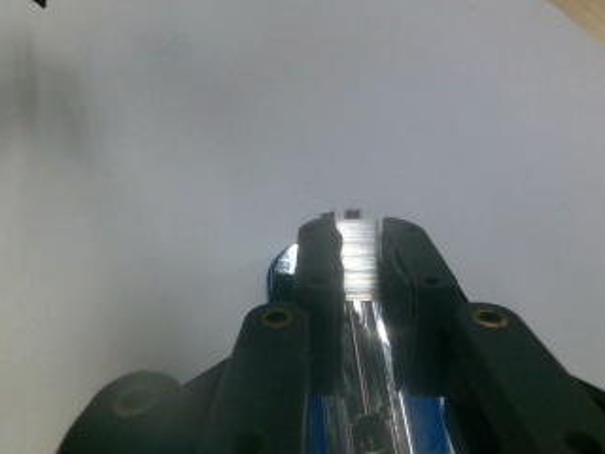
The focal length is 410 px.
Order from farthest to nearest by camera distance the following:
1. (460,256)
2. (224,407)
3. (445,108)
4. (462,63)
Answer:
(462,63)
(445,108)
(460,256)
(224,407)

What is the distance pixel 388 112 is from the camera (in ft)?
0.753

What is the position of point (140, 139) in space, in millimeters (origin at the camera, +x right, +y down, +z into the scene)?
(-86, -47, 224)

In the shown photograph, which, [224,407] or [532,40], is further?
[532,40]

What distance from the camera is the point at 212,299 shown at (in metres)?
0.170

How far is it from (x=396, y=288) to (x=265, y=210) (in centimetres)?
11.7

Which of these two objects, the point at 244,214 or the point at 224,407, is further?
the point at 244,214

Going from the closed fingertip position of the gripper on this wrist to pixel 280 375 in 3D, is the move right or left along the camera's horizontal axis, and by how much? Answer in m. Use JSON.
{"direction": "left", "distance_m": 0.017}

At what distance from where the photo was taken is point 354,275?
100mm

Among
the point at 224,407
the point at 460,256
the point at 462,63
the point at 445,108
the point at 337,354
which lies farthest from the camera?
the point at 462,63

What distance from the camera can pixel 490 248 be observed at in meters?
0.178

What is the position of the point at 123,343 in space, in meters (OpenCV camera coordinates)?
(-0.069, 0.045, 0.162)

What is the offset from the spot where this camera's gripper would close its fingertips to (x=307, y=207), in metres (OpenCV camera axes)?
(-0.011, -0.016, 0.083)

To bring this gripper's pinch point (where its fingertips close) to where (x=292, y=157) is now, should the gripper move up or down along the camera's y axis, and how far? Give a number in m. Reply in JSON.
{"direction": "up", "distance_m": 0.042}

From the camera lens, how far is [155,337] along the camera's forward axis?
162mm

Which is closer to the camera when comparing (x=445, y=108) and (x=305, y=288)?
(x=305, y=288)

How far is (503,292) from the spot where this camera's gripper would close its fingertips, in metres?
0.091

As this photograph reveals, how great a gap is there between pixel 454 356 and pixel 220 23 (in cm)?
28.2

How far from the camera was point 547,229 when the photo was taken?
7.18 inches

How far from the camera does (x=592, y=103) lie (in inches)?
8.96

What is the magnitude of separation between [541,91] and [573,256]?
0.113m

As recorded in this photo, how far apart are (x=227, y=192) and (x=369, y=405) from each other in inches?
5.22

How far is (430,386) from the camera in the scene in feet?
0.250

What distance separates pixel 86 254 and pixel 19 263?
0.028 meters

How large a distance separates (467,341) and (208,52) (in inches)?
10.07

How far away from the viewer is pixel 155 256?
183 mm

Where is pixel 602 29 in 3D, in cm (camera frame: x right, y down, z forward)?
(22.7, -15.0, 29.9)
